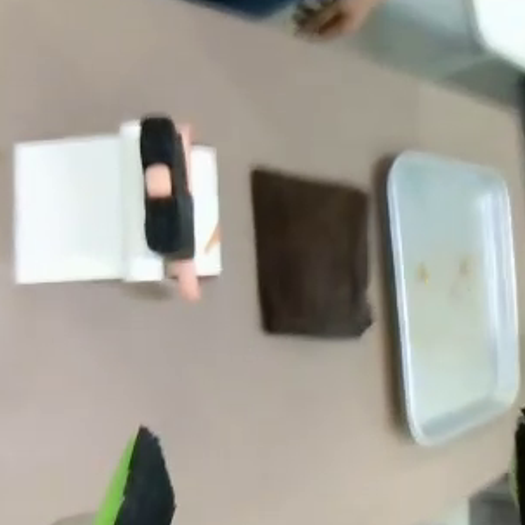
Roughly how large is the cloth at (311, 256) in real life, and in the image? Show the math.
Physical size: about 14.6 cm
Edge pixels: (308, 180), (315, 334)
Size in pixels = sqrt((315 - 308)^2 + (334 - 180)^2) = 154 px
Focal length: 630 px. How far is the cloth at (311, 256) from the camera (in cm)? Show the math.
Distance = focal length * physical size / size in pixels = 630 * 14.6 / 154 = 59.7 cm
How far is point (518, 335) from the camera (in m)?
0.864
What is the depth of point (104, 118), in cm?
45.8
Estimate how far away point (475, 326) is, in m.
0.774
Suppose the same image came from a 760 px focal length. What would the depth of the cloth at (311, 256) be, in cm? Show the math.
Distance = focal length * physical size / size in pixels = 760 * 14.6 / 154 = 72.1 cm
